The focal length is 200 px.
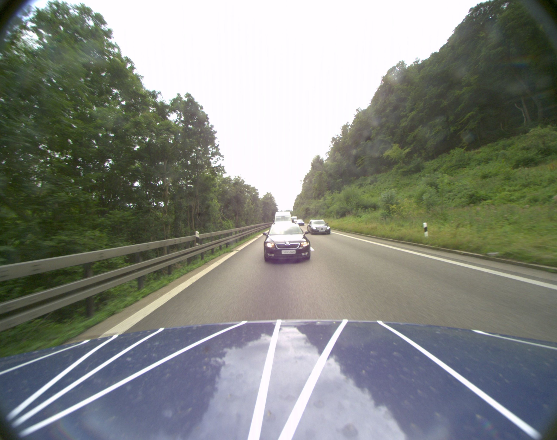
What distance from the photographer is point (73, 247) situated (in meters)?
6.69

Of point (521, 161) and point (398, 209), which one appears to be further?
point (521, 161)

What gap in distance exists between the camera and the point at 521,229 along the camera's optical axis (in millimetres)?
8397

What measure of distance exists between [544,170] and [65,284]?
38.4 meters

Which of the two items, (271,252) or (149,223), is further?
(149,223)

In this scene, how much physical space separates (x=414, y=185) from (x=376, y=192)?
9.29 m

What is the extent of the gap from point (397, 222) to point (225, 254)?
45.8 feet

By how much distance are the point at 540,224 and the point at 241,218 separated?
113 ft

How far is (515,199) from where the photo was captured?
19.8 metres

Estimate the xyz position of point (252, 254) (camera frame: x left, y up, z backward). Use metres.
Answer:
(1.39, -1.63, -9.88)

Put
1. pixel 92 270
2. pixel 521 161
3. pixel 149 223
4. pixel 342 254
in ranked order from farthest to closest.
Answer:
pixel 521 161
pixel 149 223
pixel 342 254
pixel 92 270

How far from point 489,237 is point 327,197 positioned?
63.2 metres

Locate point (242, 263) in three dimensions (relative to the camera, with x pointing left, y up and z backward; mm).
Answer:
(1503, -1672, -8016)

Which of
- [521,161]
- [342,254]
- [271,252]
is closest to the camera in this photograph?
[271,252]

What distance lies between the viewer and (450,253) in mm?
7694

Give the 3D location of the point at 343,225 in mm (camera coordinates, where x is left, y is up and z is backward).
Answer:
(-8233, -406, -25079)

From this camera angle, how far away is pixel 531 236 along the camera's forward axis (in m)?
7.42

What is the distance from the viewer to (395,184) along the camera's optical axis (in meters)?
53.6

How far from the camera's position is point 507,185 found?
73.4ft

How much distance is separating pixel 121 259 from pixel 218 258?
5.21 m

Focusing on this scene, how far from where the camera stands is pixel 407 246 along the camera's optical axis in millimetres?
10311

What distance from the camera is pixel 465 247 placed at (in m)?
7.42

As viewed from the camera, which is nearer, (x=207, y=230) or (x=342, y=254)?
(x=342, y=254)
